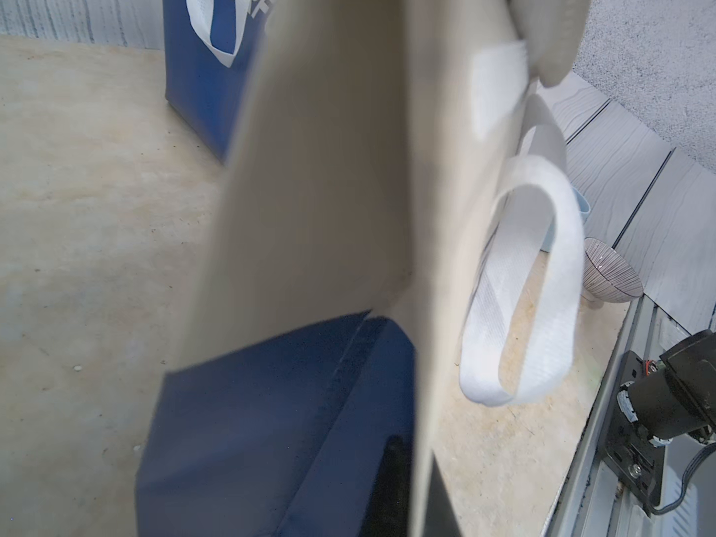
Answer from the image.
Input: gripper to the white handle @ x=203, y=5 move?? left right up down fwd back
Output: Left: 0.165 metres, up: 0.139 metres, forward: 0.278 metres.
